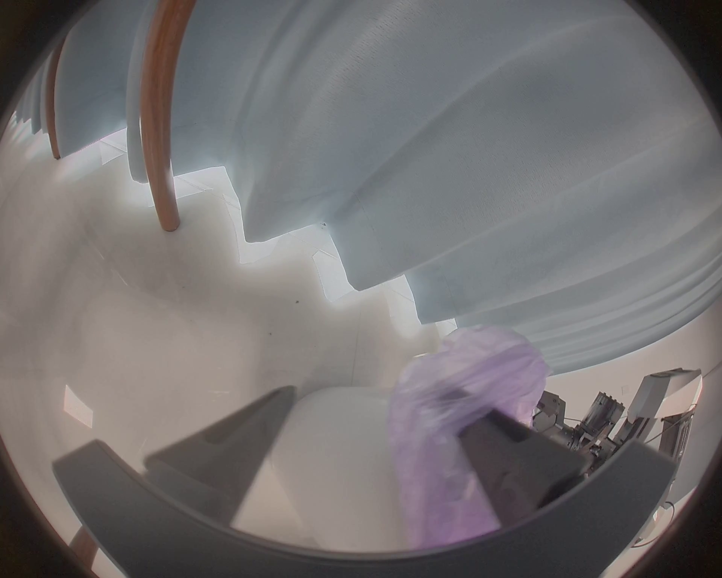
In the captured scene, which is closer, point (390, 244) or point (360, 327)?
point (390, 244)

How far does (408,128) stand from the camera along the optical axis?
0.612 ft

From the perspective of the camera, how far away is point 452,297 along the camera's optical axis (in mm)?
376

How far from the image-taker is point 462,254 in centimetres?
35.0

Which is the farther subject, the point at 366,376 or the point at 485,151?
the point at 366,376

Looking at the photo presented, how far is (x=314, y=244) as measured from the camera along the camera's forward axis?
1.221 feet

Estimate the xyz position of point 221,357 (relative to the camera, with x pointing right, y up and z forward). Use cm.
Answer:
(-18.0, -8.7, 21.1)

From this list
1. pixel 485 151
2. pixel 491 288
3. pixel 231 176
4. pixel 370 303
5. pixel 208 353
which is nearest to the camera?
pixel 485 151

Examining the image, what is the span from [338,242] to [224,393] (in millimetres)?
285

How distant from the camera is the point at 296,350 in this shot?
282mm

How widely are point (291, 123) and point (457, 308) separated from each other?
1.305 feet

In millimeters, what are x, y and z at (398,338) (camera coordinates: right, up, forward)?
(87, -111, 439)

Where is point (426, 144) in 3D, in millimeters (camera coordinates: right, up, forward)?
(78, 173, 192)

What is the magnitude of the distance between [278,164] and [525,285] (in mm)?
398

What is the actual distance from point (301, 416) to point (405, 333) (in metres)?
0.30

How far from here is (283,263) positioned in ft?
1.05

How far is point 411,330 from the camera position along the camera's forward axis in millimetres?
481

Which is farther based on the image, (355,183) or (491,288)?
(491,288)

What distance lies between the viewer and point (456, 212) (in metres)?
0.20

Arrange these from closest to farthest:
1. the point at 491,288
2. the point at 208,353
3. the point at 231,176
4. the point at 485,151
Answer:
1. the point at 485,151
2. the point at 208,353
3. the point at 231,176
4. the point at 491,288

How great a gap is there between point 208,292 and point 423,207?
0.30m

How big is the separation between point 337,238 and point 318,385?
246 mm

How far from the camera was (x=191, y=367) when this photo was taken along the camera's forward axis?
0.18m
